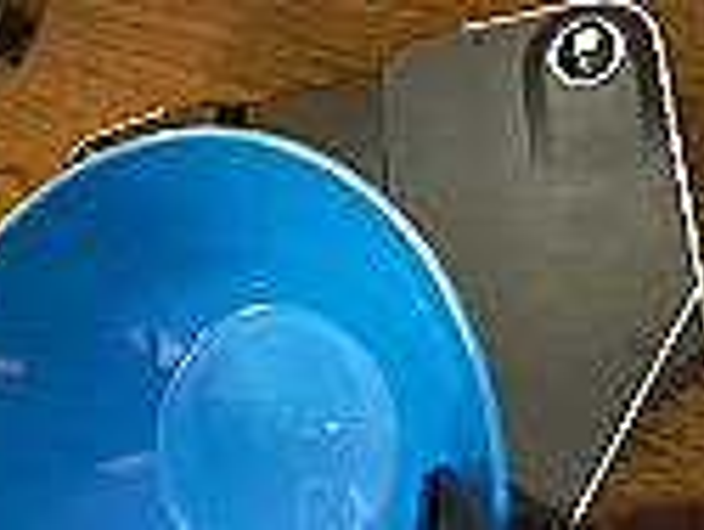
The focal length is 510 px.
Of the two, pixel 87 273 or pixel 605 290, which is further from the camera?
pixel 605 290

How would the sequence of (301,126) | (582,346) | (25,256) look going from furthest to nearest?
(301,126)
(582,346)
(25,256)

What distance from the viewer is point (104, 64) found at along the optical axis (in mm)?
982

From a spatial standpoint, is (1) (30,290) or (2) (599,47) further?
(2) (599,47)

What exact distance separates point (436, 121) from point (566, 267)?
167 millimetres

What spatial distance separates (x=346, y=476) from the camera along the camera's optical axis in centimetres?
16.1

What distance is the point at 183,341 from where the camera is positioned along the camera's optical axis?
0.186 metres

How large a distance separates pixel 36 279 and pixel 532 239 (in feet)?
1.082

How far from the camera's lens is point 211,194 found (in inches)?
6.45

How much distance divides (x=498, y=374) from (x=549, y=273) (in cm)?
8.7

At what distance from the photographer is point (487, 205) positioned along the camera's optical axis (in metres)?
0.409

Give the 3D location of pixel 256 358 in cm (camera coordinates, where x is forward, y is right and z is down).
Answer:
(18.0, -3.3, 3.2)

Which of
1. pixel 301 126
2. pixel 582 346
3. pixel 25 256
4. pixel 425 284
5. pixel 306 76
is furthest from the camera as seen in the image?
pixel 306 76

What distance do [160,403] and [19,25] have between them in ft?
3.847

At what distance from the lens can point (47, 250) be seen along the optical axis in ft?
0.526

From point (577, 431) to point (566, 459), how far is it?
0.069ft

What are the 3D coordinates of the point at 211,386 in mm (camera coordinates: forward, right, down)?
(182, -49, 42)

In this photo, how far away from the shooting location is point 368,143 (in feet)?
1.636

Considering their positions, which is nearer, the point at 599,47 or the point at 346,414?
the point at 346,414

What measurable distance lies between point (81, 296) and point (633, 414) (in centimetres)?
33.8

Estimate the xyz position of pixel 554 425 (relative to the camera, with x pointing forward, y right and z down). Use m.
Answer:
(0.355, 0.145, 0.115)

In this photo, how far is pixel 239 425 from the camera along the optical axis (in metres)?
0.174

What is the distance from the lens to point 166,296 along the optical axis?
0.593ft
